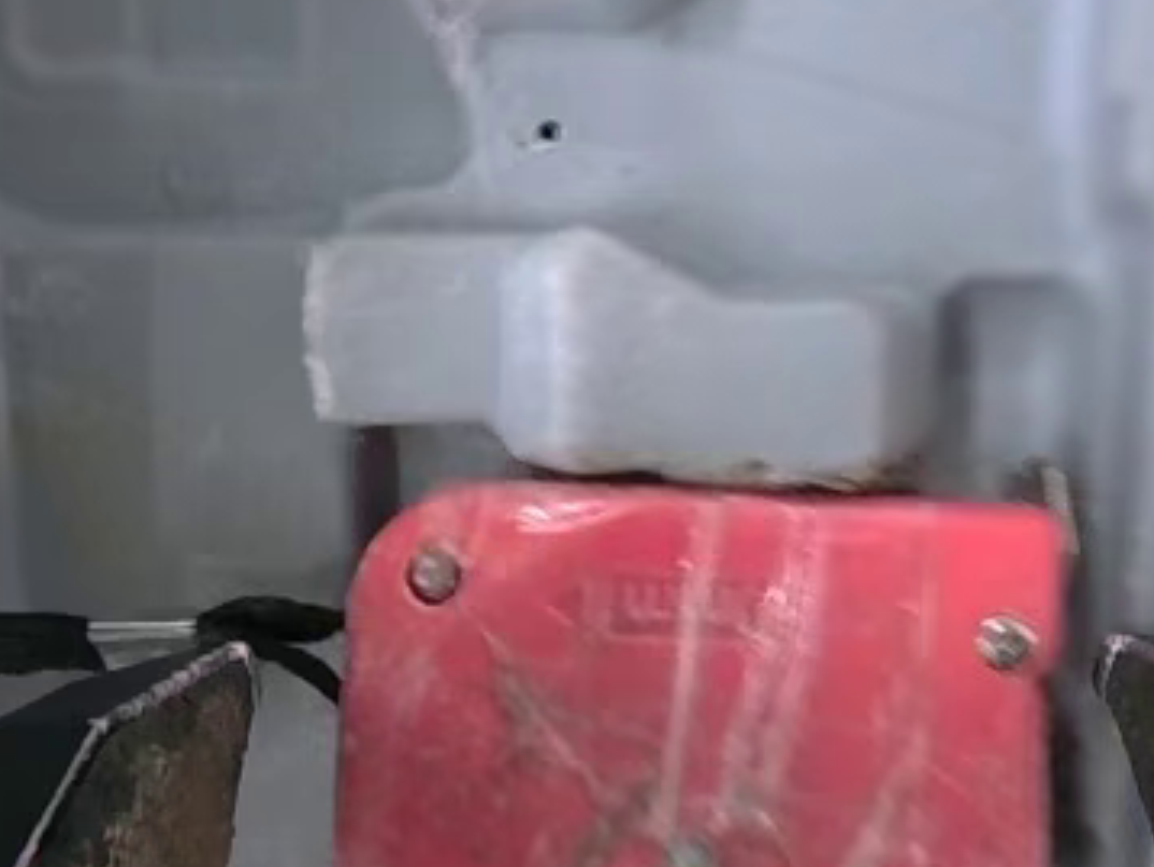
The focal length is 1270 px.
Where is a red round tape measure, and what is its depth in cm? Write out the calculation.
Position in the image: (697, 839)
Edge pixels: (340, 831), (1045, 863)
Apparent size = sqrt((1045 - 340)^2 + (863 - 831)^2) = 706 px
Physical size: about 5.4 cm
Depth = focal length * physical size / apparent size = 1270 * 5.4 / 706 = 9.7 cm
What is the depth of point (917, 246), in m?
0.10
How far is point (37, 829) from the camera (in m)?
0.06
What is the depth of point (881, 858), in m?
0.10
